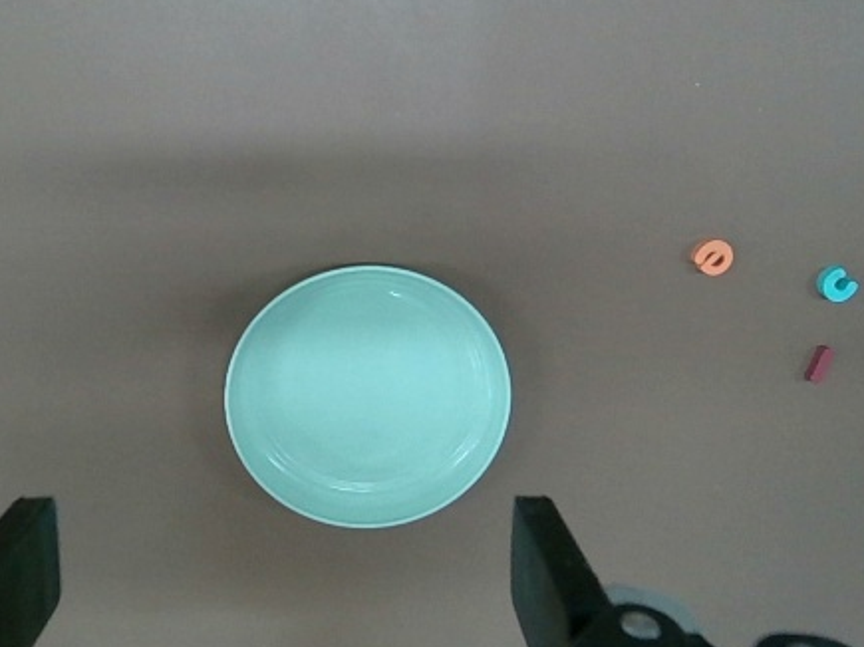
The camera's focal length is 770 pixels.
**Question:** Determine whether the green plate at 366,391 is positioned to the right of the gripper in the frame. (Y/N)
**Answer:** Y

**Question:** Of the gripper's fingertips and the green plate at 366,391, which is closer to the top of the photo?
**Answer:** the green plate at 366,391

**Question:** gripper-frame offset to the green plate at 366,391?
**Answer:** right 3.2 centimetres, down 9.2 centimetres and forward 38.0 centimetres

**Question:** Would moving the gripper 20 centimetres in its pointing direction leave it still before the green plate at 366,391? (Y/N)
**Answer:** Y

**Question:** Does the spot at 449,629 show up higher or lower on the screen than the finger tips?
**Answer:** lower

